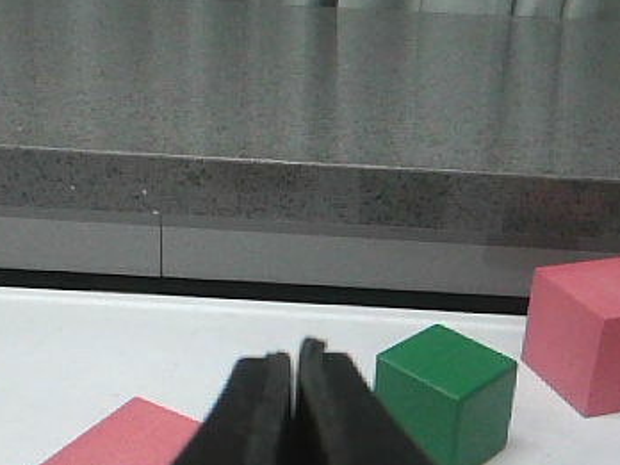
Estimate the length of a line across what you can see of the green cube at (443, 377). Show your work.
Actual size ~ 7.0 cm
Opposite edges: (407, 337), (505, 446)
Size in the image = sqrt((505 - 407)**2 + (446 - 337)**2) = 147 px
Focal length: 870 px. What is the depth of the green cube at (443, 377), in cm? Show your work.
Distance = focal length * actual size / size in the image = 870 * 7.0 / 147 = 41.4 cm
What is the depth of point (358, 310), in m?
0.56
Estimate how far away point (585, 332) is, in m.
0.45
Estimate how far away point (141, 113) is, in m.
0.61
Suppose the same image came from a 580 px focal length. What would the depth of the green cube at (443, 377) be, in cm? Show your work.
Distance = focal length * actual size / size in the image = 580 * 7.0 / 147 = 27.6 cm
